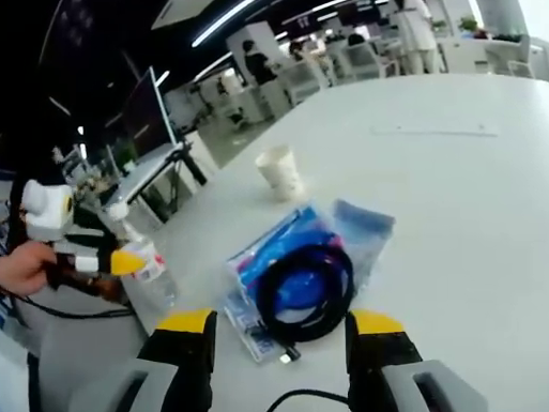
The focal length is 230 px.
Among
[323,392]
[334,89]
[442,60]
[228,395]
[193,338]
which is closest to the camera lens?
[193,338]

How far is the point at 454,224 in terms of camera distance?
20.9cm

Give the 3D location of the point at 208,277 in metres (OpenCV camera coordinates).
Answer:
(-0.104, 0.113, 0.333)

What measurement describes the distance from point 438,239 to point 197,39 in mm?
5078

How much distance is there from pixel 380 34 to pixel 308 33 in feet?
3.568

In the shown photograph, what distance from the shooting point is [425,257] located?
20.2 cm

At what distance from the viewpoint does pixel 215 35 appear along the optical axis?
11.900 ft

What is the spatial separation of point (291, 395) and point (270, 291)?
0.384ft

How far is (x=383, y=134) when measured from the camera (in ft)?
1.447

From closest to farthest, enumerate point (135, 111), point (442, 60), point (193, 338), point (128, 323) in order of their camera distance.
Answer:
point (193, 338), point (128, 323), point (135, 111), point (442, 60)

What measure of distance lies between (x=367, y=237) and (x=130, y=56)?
2.696 feet

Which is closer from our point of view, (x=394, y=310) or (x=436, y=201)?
(x=394, y=310)

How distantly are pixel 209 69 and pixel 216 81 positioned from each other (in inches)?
14.58

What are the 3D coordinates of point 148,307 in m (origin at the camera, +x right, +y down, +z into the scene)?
(-0.227, 0.183, 0.333)

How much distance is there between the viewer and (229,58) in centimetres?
389.6

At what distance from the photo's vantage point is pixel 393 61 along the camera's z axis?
204.6cm

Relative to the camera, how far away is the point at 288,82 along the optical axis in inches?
105.24

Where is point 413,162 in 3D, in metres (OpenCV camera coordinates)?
(0.236, -0.074, 0.328)

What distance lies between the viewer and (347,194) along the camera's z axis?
34.5 cm

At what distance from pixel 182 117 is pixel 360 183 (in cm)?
489.7

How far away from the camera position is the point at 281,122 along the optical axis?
2.747ft

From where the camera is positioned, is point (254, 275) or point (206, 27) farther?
point (206, 27)

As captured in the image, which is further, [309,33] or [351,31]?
[309,33]
